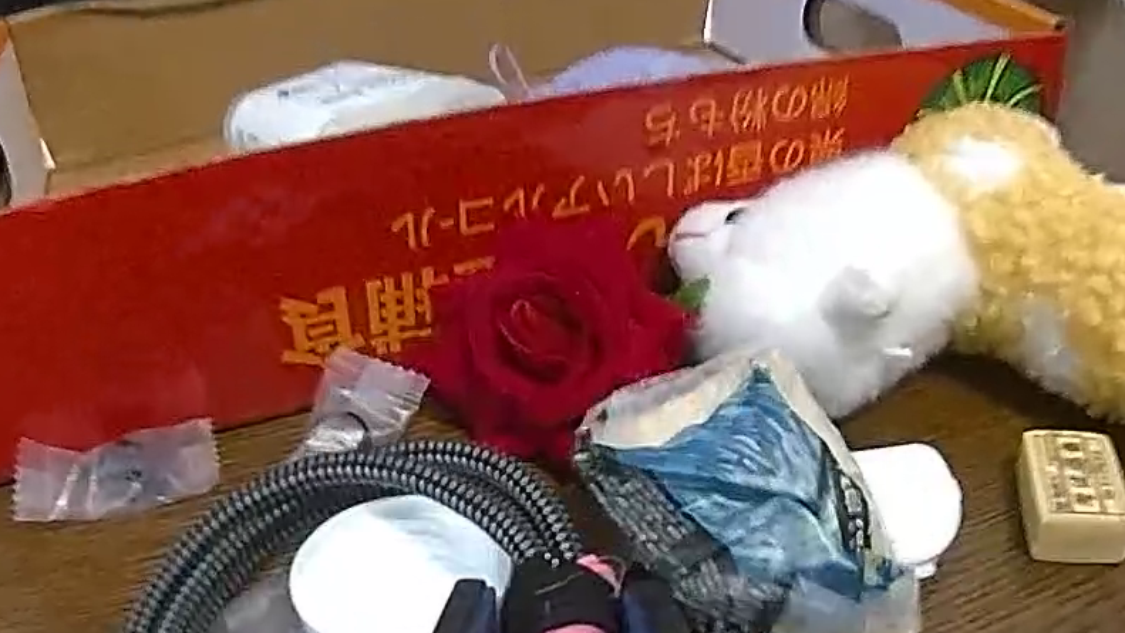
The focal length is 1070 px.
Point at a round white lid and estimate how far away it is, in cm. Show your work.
Position in the image: (373, 575)
Opposite edges: (306, 629), (469, 520)
Size in pixels = √((469 − 306)² + (629 − 520)²) = 196 px
True size ≈ 3.5 cm
Distance from the camera = focal length × true size ÷ size in pixels = 1070 × 3.5 ÷ 196 = 19.1 cm
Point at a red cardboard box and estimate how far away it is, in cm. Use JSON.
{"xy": [97, 273], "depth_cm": 21.8}
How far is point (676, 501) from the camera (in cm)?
16.2
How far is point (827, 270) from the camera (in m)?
0.220
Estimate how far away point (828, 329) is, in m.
0.221
